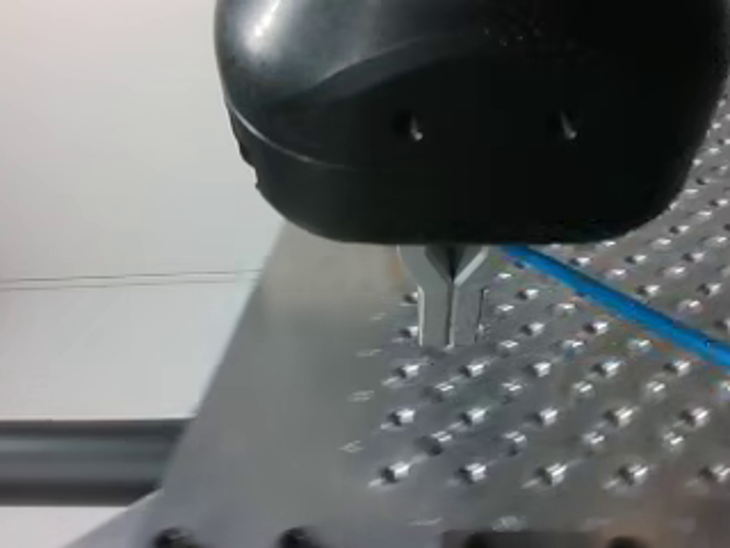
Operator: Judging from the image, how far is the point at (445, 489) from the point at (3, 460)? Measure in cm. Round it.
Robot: 16 cm
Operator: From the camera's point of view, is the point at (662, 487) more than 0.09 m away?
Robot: Yes
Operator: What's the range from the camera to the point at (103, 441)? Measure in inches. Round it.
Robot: 10 in
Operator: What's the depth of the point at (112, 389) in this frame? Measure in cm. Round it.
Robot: 128 cm
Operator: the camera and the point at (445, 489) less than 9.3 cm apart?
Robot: No
